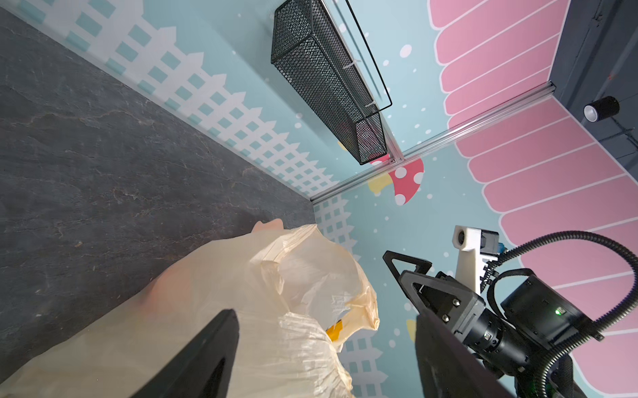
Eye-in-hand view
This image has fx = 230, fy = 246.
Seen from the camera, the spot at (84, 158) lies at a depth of 388 millimeters.
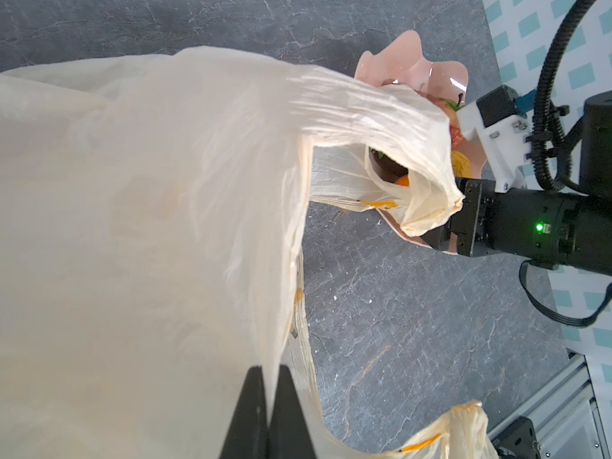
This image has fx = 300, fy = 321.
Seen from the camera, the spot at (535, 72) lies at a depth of 627 millimeters.
